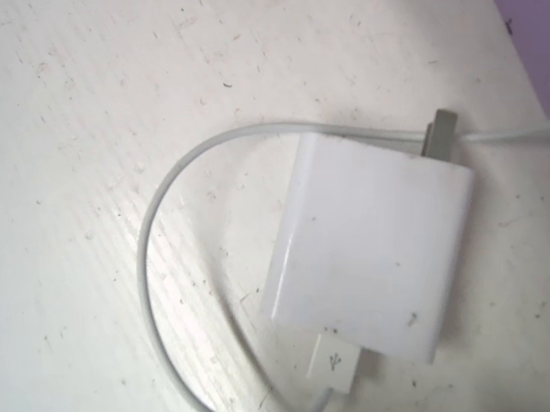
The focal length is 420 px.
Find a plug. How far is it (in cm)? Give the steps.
Pixel: (365, 253)
Opposite edges: (333, 387), (390, 149)
Size in pixels = √((390 − 333)² + (387 − 149)²) = 245 px
Real size ≈ 6.6 cm
Distance = focal length × real size ÷ size in pixels = 420 × 6.6 ÷ 245 = 11.3 cm
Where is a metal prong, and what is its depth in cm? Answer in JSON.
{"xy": [440, 131], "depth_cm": 12.1}
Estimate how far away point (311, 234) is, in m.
0.114
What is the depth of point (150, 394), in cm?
14.7
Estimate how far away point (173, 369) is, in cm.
14.5
